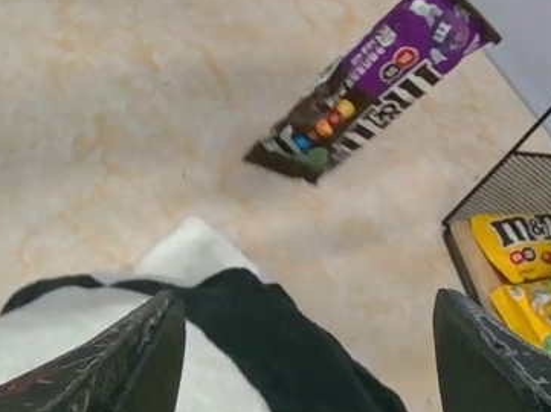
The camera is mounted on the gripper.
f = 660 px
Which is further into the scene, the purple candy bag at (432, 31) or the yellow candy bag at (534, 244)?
the yellow candy bag

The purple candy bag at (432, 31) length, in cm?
~13.5 cm

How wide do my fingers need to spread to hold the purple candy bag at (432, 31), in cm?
~4.1 cm

